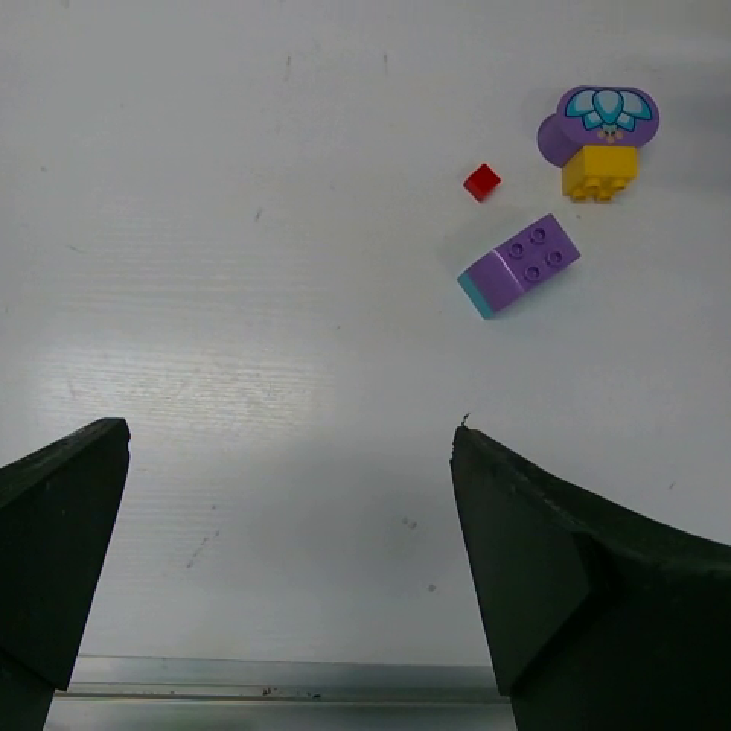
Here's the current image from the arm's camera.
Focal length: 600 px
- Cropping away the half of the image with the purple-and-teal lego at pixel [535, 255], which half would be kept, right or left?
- left
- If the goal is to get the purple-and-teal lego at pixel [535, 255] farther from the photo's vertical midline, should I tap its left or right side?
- left
